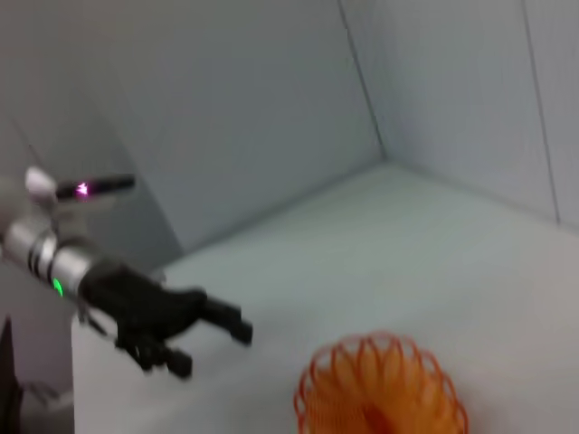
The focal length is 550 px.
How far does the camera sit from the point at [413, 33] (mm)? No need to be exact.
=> Somewhere near 735mm.
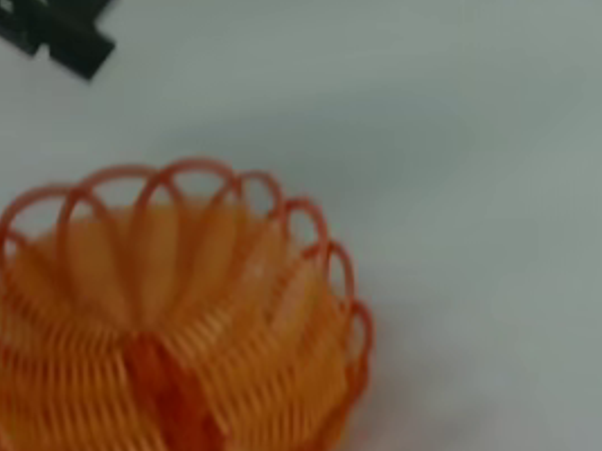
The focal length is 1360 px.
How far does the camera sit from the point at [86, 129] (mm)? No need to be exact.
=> Somewhere near 634mm.
